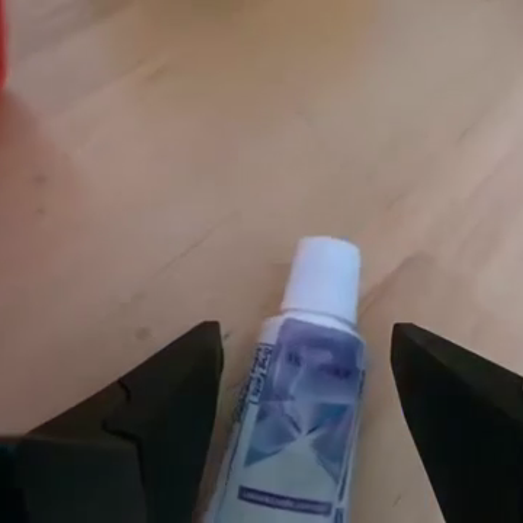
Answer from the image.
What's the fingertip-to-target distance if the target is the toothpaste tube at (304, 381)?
17 mm
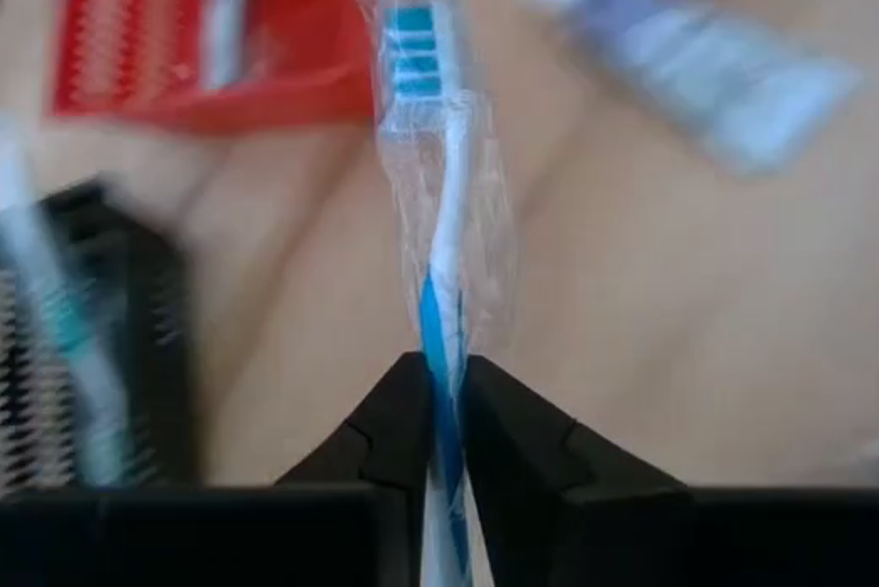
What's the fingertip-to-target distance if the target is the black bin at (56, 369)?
208 mm
